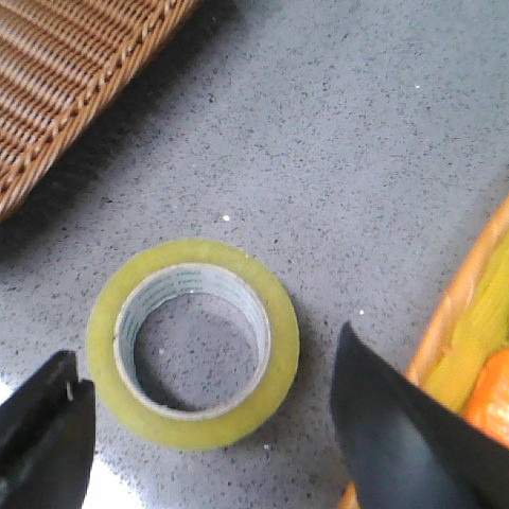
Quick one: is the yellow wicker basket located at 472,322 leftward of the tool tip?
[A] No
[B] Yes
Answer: [A] No
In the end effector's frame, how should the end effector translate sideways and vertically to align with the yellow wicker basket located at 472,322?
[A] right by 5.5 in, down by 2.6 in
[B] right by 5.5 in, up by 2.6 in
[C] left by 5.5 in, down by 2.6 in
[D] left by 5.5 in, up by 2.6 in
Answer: [A] right by 5.5 in, down by 2.6 in
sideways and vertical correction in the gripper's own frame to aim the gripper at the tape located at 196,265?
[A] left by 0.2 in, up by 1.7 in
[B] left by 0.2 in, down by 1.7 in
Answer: [B] left by 0.2 in, down by 1.7 in
